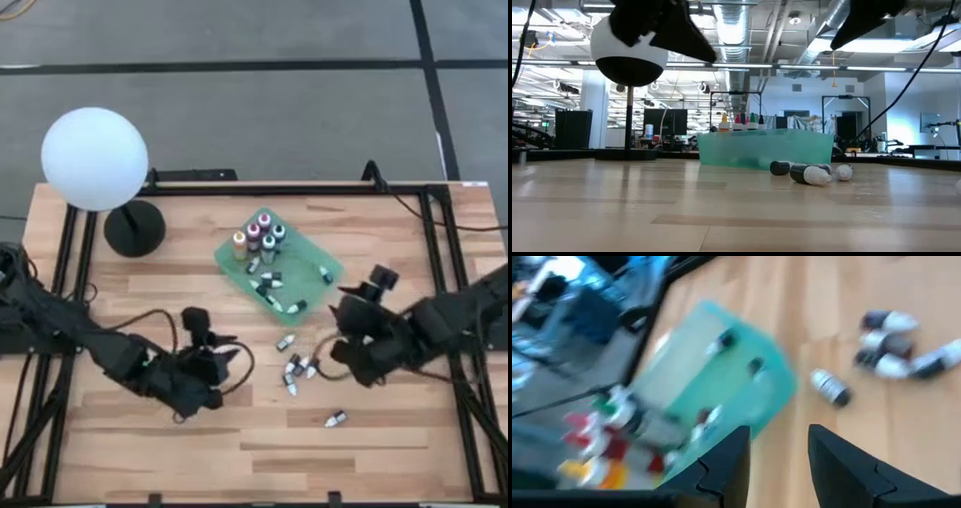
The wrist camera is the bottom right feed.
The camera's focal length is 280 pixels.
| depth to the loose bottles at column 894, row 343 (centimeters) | 24.1 |
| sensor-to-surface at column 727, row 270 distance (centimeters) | 54.2 |
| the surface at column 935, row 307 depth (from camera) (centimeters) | 25.0 |
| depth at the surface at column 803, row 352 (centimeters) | 32.6 |
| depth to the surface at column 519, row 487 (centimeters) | 231.3 |
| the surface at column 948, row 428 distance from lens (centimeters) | 19.9 |
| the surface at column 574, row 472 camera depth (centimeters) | 29.0 |
